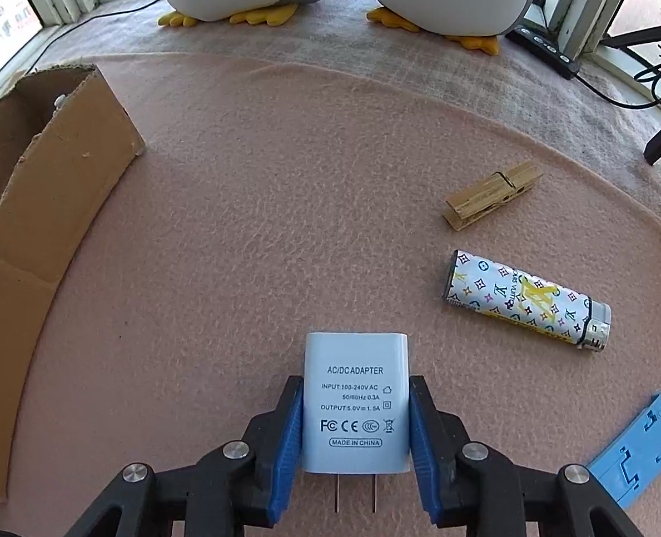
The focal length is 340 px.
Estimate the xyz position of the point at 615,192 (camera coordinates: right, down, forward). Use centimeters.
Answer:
(17.1, -5.1, 15.2)

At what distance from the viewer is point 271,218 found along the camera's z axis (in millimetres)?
154

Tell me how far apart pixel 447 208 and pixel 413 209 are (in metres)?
0.02

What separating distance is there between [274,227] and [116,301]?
8.7 centimetres

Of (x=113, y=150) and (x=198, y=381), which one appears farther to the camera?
(x=113, y=150)

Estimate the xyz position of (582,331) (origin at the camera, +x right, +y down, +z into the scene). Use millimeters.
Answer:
(106, 25, 115)

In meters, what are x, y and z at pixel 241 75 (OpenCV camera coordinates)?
(-0.061, -0.130, 0.200)

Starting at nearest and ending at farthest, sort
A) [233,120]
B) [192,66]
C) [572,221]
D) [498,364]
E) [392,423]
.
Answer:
[392,423]
[498,364]
[572,221]
[233,120]
[192,66]

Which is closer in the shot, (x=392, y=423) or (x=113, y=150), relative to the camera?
(x=392, y=423)

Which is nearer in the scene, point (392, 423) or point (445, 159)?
point (392, 423)

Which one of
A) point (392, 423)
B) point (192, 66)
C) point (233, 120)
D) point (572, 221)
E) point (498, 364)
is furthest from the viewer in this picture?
point (192, 66)

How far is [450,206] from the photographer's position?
138 mm

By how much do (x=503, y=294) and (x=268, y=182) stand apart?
0.12 m

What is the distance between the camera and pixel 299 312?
0.14 meters

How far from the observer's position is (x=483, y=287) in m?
0.12

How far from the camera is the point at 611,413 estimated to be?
10.8cm

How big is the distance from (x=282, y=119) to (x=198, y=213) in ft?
0.23

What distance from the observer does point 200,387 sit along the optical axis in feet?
0.42

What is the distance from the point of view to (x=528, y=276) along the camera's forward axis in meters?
0.13

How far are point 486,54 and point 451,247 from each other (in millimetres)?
180

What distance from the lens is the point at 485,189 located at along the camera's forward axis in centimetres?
14.0

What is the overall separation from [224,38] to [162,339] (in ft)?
0.79

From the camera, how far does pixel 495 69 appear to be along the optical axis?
0.649 feet
